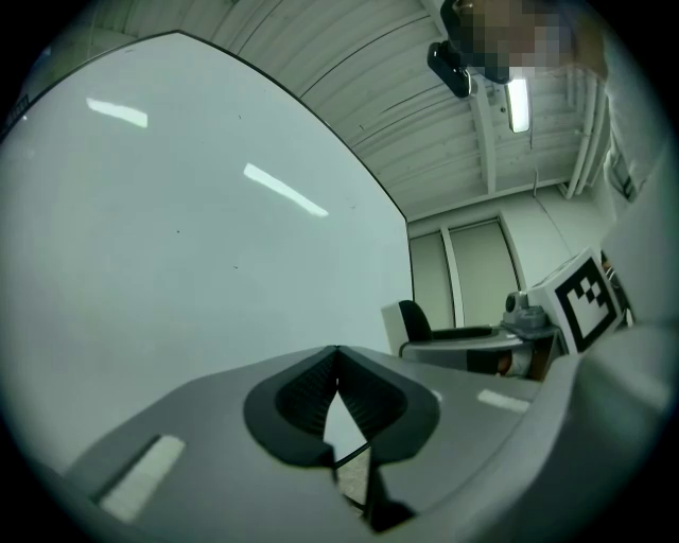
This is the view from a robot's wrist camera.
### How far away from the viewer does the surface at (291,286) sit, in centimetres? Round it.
Looks like 23 cm.

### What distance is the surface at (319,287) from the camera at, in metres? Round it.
Roughly 0.27 m from the viewpoint.

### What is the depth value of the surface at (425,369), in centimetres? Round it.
The surface at (425,369) sits about 6 cm away.

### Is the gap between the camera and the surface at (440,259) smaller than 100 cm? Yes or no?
no

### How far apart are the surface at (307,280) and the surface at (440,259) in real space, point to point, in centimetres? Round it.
Roughly 213 cm in a straight line.

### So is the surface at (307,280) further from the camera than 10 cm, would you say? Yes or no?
yes

